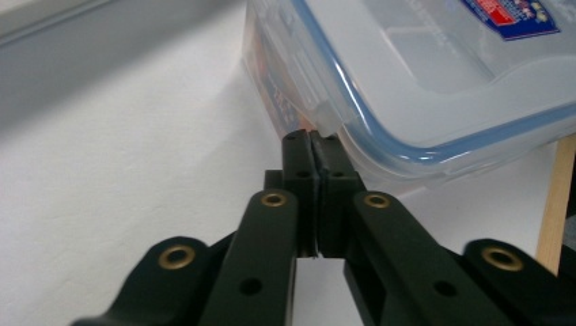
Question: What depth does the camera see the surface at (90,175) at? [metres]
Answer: 0.121

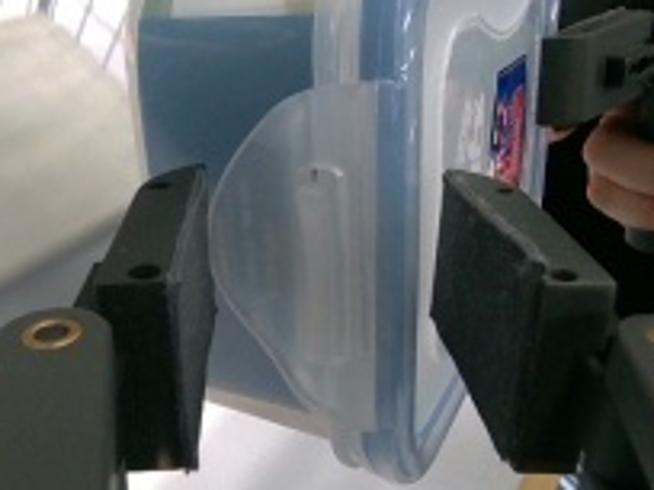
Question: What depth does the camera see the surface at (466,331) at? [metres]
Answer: 0.101

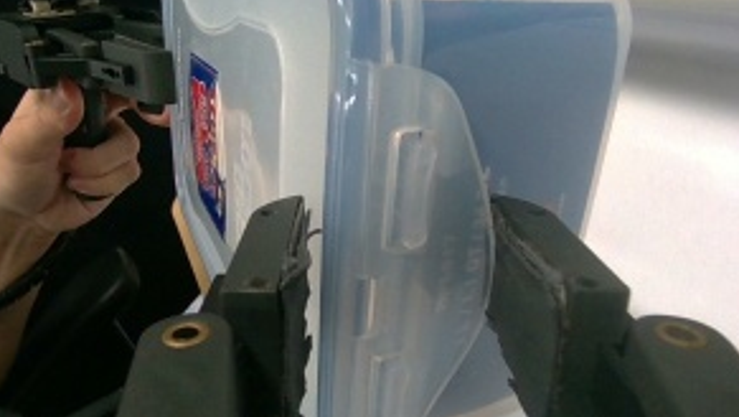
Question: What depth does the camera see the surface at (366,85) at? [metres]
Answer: 0.086

